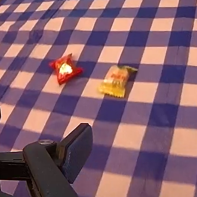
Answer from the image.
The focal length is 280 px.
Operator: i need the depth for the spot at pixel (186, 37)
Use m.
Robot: Around 0.33 m.
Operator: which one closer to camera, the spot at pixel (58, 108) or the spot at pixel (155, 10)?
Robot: The spot at pixel (58, 108).
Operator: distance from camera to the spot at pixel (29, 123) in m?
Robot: Around 0.32 m.
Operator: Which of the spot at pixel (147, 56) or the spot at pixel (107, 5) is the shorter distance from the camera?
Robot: The spot at pixel (147, 56).
